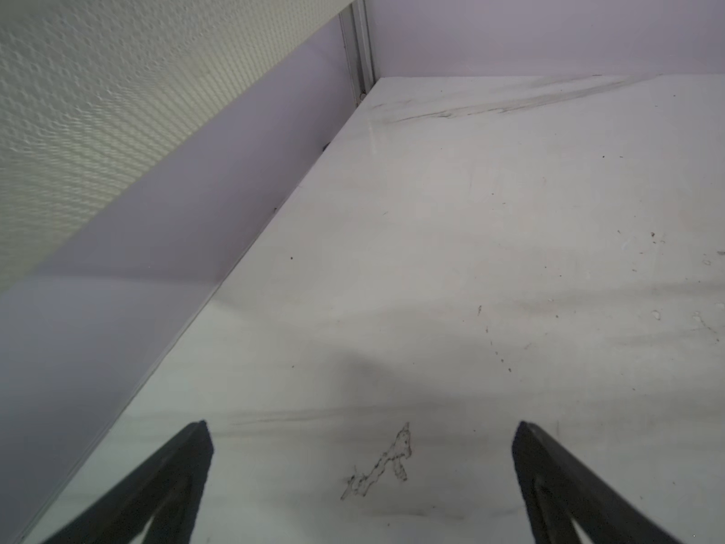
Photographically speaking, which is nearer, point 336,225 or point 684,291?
point 684,291

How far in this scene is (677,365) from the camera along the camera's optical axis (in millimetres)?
159

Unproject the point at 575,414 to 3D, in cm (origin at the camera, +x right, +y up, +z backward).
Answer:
(11.0, -6.8, -15.6)

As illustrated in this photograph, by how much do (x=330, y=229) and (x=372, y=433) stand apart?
16.4 cm

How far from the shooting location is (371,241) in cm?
25.7

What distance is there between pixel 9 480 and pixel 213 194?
0.722ft

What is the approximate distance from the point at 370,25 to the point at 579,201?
35.6cm

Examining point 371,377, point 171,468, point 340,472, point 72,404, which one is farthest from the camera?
point 72,404

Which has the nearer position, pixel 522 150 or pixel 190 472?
pixel 190 472

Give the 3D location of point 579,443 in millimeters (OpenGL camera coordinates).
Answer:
(107, -79, -149)

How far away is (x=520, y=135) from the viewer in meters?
0.30

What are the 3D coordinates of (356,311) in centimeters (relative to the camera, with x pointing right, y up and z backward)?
(-0.4, -2.7, -22.0)

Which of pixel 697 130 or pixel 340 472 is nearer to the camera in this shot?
pixel 340 472

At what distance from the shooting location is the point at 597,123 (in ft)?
0.93

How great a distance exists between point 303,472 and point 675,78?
0.47 m

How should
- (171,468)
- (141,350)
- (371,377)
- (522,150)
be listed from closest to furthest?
(171,468) → (371,377) → (141,350) → (522,150)

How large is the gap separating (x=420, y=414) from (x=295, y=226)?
19.2 cm

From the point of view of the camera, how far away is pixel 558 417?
0.16 meters

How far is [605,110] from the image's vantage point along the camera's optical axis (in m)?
0.29

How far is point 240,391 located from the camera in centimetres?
20.4

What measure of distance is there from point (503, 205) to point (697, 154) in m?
0.15

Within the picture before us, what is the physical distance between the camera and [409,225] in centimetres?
25.9

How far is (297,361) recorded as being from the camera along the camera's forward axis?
0.21 meters
